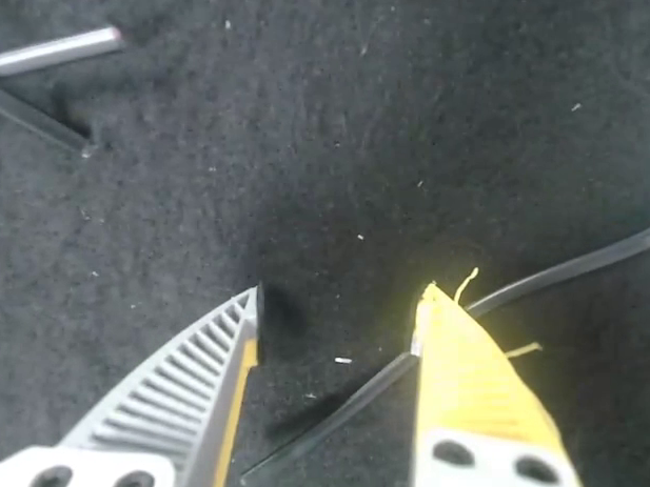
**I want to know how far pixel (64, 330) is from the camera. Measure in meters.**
About 0.122 meters from the camera.

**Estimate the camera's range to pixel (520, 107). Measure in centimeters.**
Estimated at 12.0 centimeters.

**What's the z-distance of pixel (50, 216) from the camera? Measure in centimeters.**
Close to 11.7 centimeters.

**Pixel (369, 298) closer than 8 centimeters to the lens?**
No

